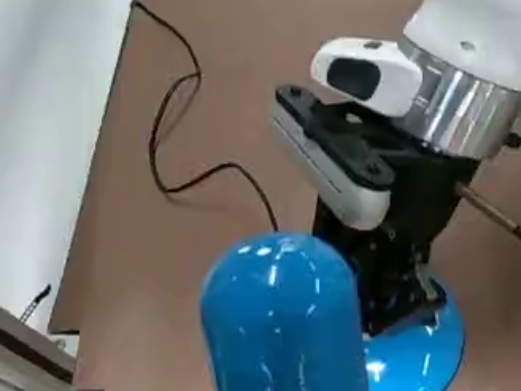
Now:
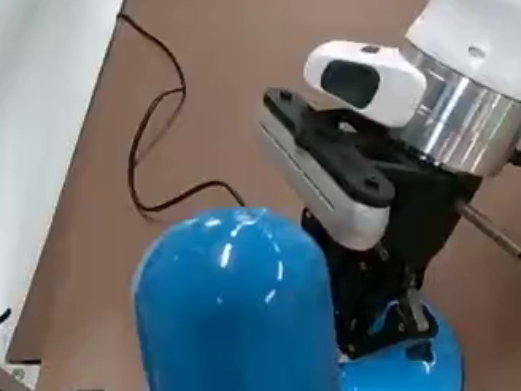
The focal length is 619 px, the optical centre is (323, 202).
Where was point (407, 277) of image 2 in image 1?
[413, 253]
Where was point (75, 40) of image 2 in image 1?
[93, 28]
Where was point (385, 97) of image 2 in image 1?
[385, 90]
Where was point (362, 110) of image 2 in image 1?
[366, 102]
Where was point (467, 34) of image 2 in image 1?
[459, 29]
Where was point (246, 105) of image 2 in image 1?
[259, 95]
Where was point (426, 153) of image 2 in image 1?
[426, 140]
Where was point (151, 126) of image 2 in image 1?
[169, 110]
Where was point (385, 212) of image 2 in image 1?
[386, 195]
